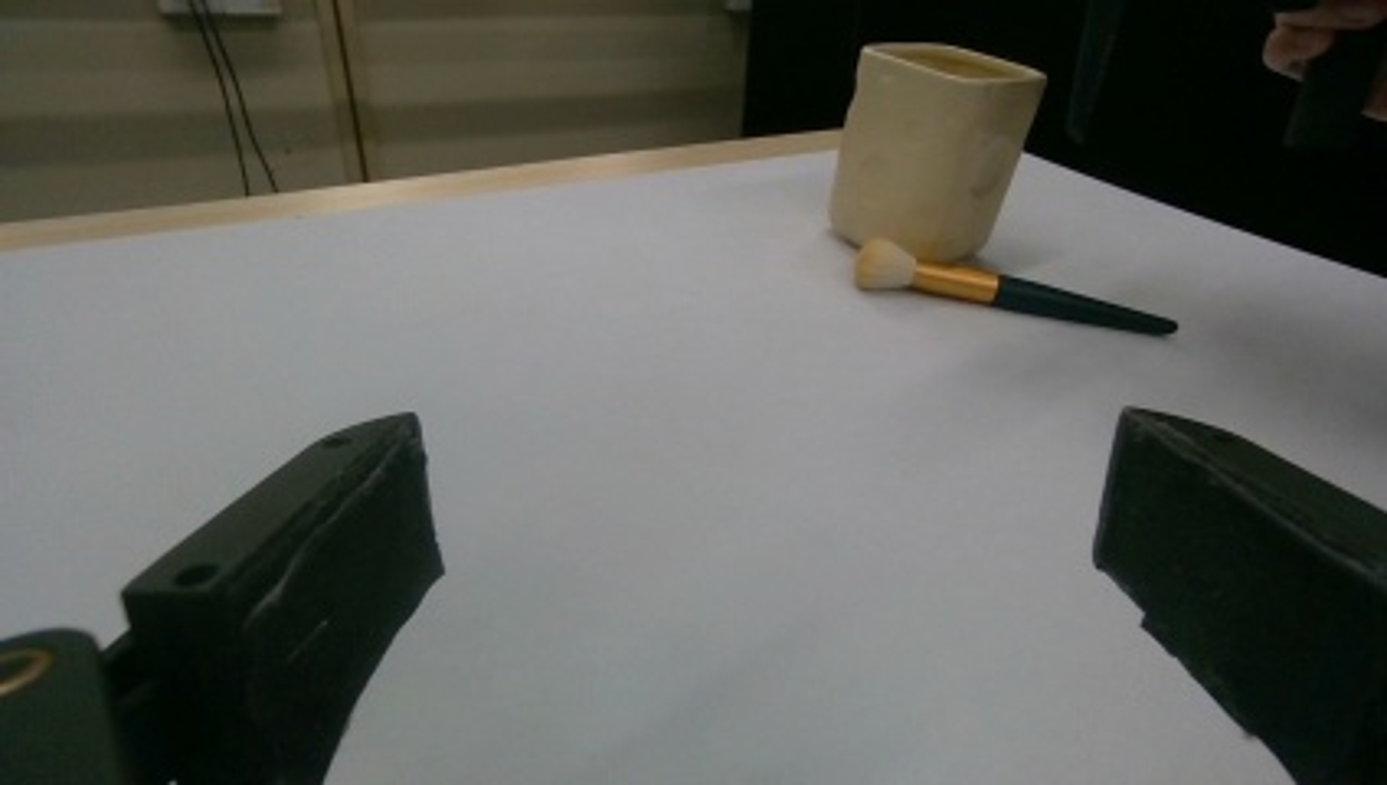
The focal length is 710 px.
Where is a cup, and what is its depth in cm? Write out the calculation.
Position in the image: (940, 112)
Edge pixels: (846, 132), (1012, 169)
Span in the image = sqrt((1012 - 846)^2 + (169 - 132)^2) = 170 px
Real span ≈ 9.4 cm
Depth = focal length * real span / span in the image = 710 * 9.4 / 170 = 39.3 cm
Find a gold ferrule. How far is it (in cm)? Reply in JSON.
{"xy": [960, 282], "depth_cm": 38.6}
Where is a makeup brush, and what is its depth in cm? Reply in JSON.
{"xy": [888, 269], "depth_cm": 38.4}
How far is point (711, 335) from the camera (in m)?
0.338
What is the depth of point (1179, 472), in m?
0.079
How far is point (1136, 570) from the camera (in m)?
0.086
